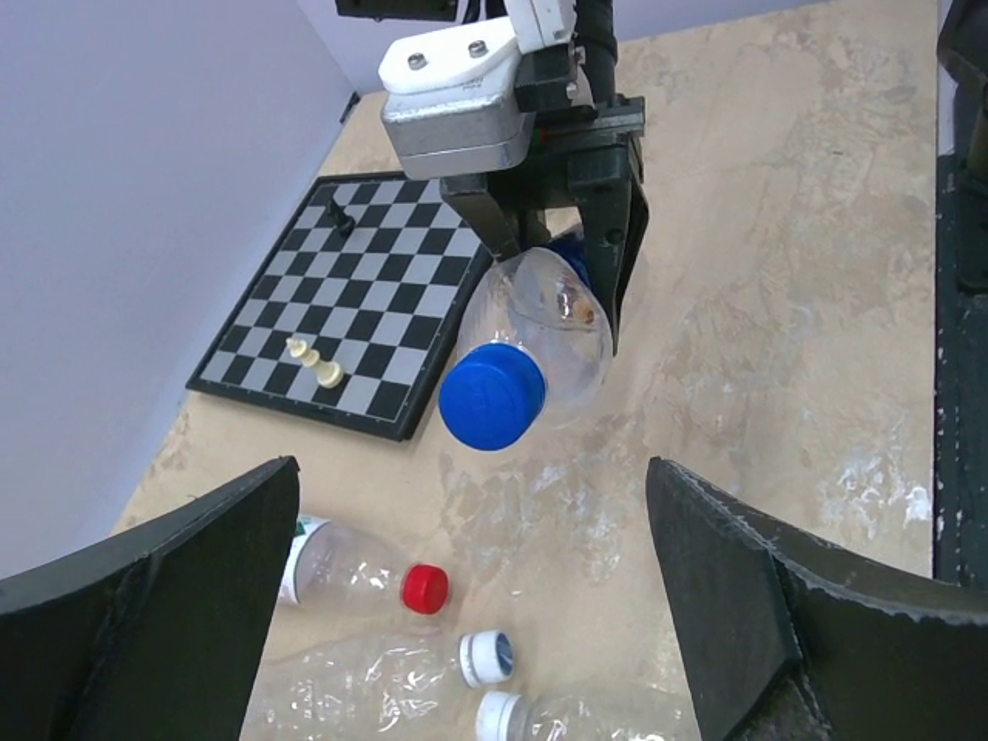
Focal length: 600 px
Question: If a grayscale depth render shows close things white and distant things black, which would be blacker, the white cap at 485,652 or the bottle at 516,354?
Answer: the white cap

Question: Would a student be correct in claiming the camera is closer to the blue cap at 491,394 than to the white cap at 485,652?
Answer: yes

